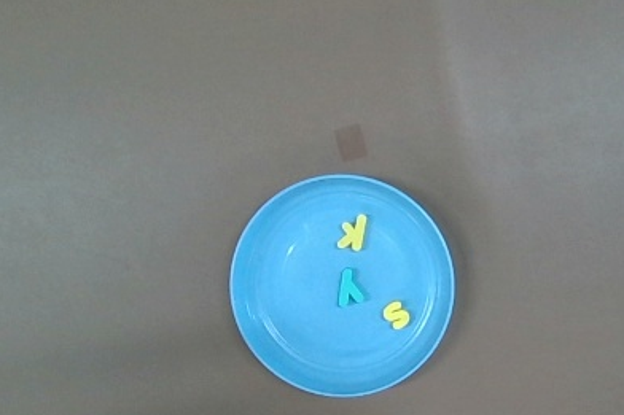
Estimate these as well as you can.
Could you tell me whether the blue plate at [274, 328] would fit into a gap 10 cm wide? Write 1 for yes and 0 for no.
0
